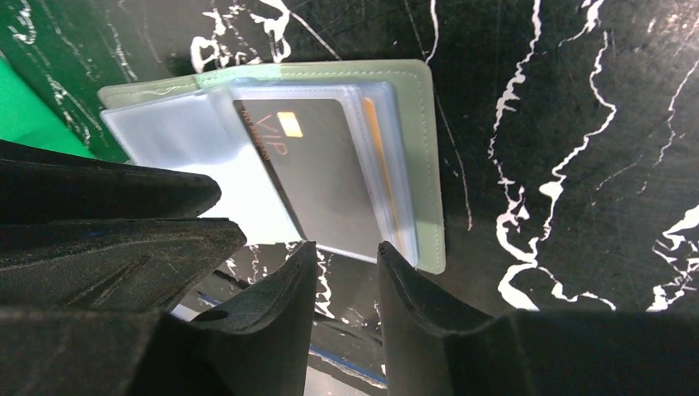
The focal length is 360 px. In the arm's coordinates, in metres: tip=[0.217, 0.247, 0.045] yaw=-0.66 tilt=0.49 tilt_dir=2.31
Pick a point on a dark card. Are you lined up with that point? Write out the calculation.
Dark card: at (297, 127)
Where the gripper would land: (353, 211)
Error right in the picture ≈ -0.024 m
Error up in the picture ≈ 0.039 m
Picture right, in the arm's axes = (cos(yaw), sin(yaw)) = (cos(-0.66), sin(-0.66)) = (0.790, -0.613)
Picture up, in the arm's axes = (-sin(yaw), cos(yaw)) = (0.613, 0.790)
Move = error right × picture right + error up × picture up = -0.024 × (0.790, -0.613) + 0.039 × (0.613, 0.790) = (0.005, 0.046) m
New position = tip + move = (0.217, 0.247) + (0.005, 0.046) = (0.222, 0.293) m
Length of the move = √(0.005² + 0.046²) = 0.046 m
Lined up (within 0.02 m)? 0.046 ≥ 0.02, so no
